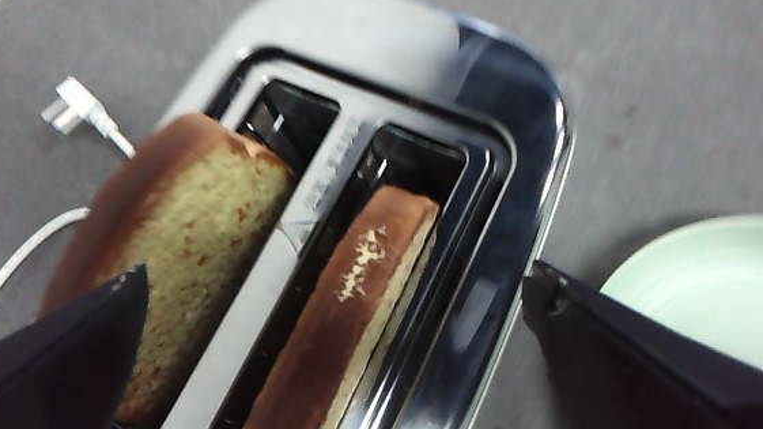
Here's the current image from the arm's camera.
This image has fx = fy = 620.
### Along the tool's pointing axis, how far past the tip is the bread @ (197,234)?
About 7.9cm

### how much to nudge the hand left or right for the bread @ (197,234)
4.9cm to the left

